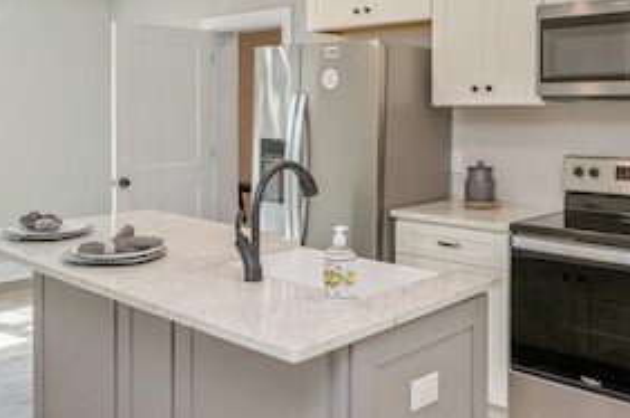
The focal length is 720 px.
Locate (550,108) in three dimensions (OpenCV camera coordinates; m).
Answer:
(1.16, -0.50, 3.51)

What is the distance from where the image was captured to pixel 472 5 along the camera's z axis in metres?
3.35

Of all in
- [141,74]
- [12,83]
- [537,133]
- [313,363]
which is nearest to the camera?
[313,363]

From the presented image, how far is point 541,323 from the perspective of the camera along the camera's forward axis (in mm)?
3034

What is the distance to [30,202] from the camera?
5.98 metres

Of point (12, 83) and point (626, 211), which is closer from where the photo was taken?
point (626, 211)

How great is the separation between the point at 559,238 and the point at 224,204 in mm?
3037

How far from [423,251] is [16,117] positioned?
389 cm

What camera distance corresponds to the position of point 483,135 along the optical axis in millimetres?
3775

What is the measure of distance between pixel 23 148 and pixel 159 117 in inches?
66.8

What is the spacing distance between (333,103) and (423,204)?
0.70 metres

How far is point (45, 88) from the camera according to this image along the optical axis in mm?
5932

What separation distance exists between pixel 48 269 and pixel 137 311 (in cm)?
30

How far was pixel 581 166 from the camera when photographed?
3.39 meters

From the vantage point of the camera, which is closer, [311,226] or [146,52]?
[311,226]

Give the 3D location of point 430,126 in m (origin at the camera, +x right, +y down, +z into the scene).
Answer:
(0.60, -0.44, 3.73)

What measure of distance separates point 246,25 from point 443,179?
1997mm

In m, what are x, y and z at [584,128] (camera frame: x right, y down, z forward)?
(1.28, -0.39, 3.41)

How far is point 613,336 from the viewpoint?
2829 millimetres

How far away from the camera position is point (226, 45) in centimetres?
533

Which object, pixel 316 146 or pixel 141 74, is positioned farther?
pixel 141 74

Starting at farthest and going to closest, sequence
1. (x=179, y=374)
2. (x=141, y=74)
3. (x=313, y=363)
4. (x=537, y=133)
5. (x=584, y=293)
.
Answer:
1. (x=141, y=74)
2. (x=537, y=133)
3. (x=584, y=293)
4. (x=179, y=374)
5. (x=313, y=363)

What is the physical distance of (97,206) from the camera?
6419mm
